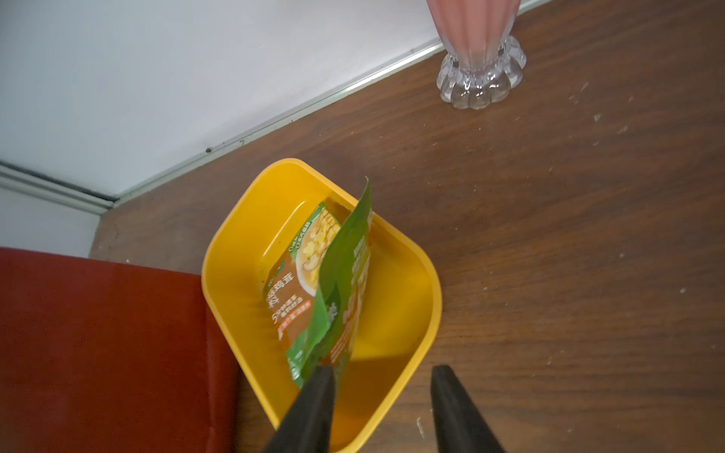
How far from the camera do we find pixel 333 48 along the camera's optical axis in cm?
35.2

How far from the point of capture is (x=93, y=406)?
180 millimetres

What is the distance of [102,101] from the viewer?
38.9 cm

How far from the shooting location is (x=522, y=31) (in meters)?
0.297

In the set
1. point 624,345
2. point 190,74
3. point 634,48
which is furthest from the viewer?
point 190,74

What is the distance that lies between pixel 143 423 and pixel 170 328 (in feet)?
0.222

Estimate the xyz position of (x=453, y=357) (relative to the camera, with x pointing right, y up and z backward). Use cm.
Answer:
(7.3, -10.4, -21.7)

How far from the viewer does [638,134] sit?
21.9 cm

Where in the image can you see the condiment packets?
[345, 275]

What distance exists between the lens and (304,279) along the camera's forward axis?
255 millimetres

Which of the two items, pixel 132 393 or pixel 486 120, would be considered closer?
pixel 132 393

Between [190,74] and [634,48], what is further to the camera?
[190,74]

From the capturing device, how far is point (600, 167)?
0.727ft

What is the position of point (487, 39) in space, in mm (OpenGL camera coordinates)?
(109, 160, -232)

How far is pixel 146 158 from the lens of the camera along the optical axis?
501mm

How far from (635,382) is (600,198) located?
0.424ft

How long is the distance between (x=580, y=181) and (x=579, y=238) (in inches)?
1.97

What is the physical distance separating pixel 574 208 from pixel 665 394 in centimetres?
13.0
